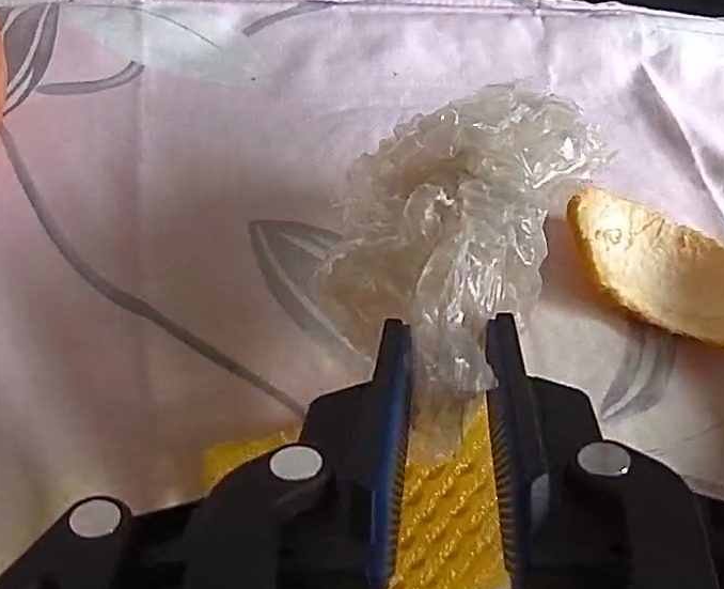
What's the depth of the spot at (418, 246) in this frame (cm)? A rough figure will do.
Roughly 13cm from the viewpoint.
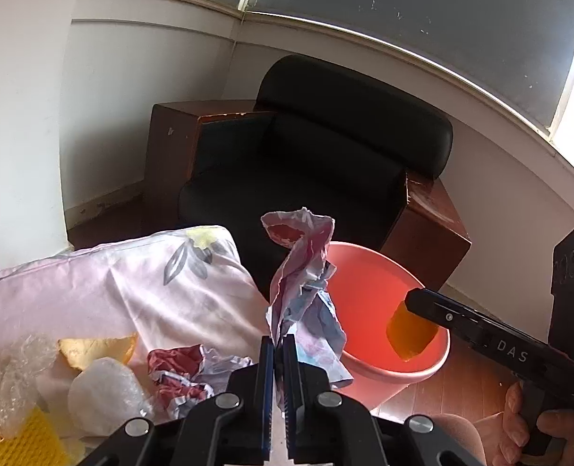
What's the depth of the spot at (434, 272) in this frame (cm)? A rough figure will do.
Roughly 61cm from the viewpoint.
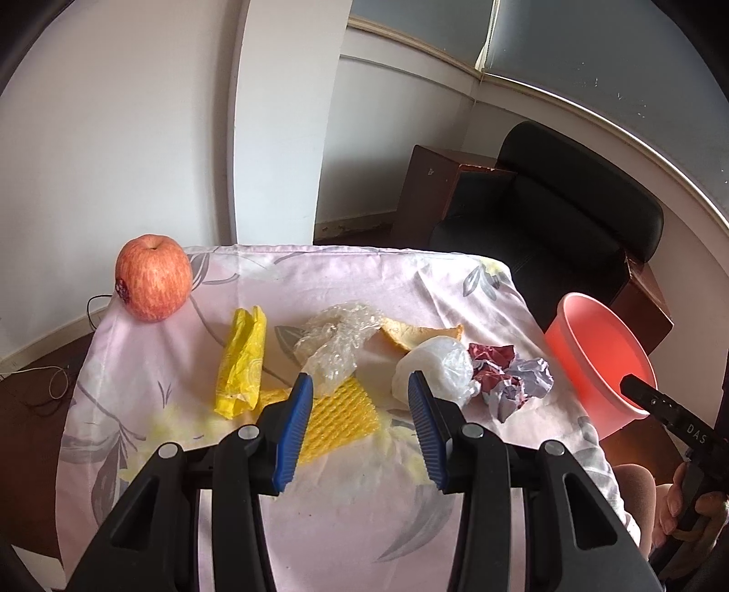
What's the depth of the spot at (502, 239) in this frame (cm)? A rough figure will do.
Roughly 80cm from the viewpoint.
